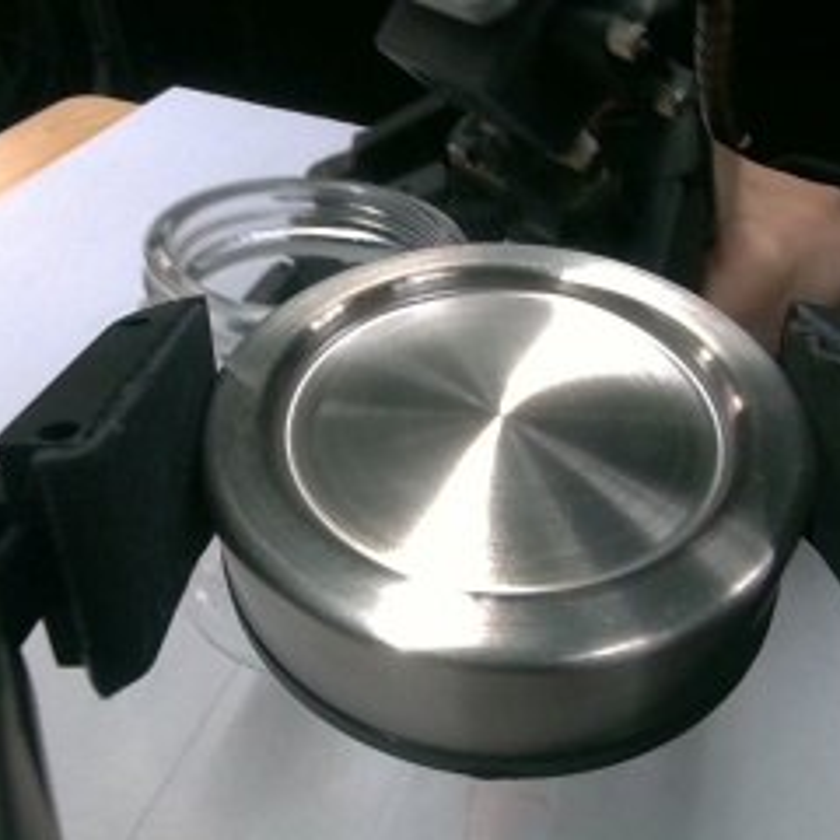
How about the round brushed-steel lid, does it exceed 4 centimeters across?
yes

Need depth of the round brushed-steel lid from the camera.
~9.6 centimeters

